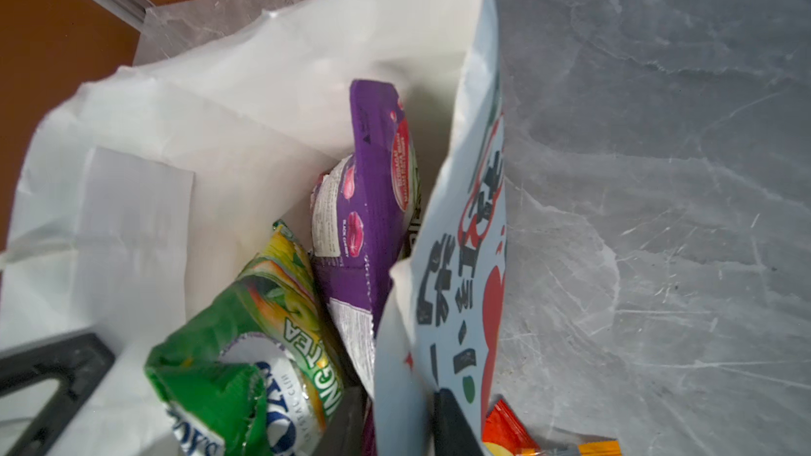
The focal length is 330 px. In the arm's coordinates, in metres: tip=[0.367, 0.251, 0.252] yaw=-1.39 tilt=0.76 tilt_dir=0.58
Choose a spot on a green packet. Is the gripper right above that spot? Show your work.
Green packet: at (267, 407)
Spot straight below the gripper: (480, 330)
Offset right in the picture ~ -0.057 m
Offset up in the picture ~ -0.009 m
Picture right, in the arm's axes = (cos(yaw), sin(yaw)) = (cos(-1.39), sin(-1.39)) = (0.180, -0.984)
Picture up, in the arm's axes = (-sin(yaw), cos(yaw)) = (0.984, 0.180)
Move = offset right * picture right + offset up * picture up = -0.057 * (0.180, -0.984) + (-0.009) * (0.984, 0.180) = (-0.019, 0.054) m
Goal = tip + move = (0.367, 0.251) + (-0.019, 0.054) = (0.348, 0.305) m
Length of the move = sqrt((-0.019)**2 + 0.054**2) = 0.057 m
Lined up (within 0.02 m)? 0.057 >= 0.02, so no
